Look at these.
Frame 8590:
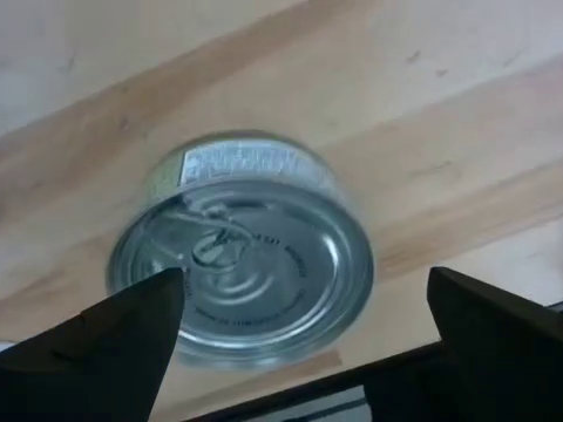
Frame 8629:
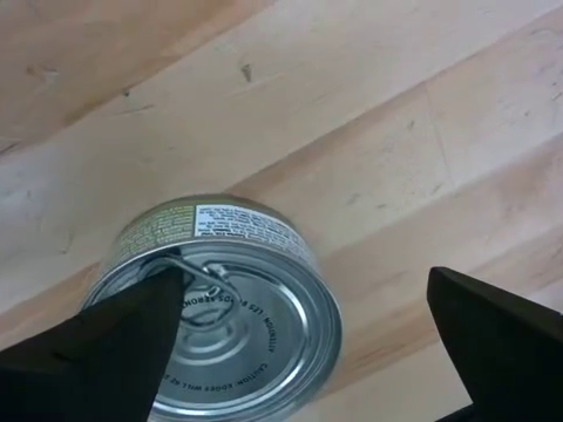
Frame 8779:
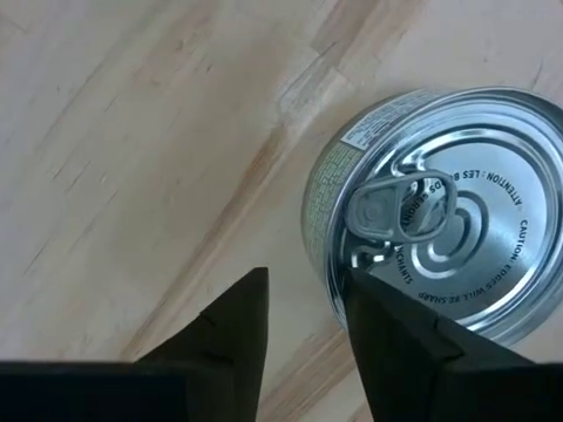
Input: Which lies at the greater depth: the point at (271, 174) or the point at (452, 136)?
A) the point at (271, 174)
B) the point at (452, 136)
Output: A
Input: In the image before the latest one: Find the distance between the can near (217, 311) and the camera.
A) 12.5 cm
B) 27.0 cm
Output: A
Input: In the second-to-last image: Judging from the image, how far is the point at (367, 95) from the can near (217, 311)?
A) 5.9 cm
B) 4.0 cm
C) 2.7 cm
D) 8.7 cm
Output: D
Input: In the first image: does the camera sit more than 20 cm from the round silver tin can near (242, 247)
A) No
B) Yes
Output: A
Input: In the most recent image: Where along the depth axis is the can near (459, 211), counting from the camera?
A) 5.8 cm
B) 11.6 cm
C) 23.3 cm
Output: B
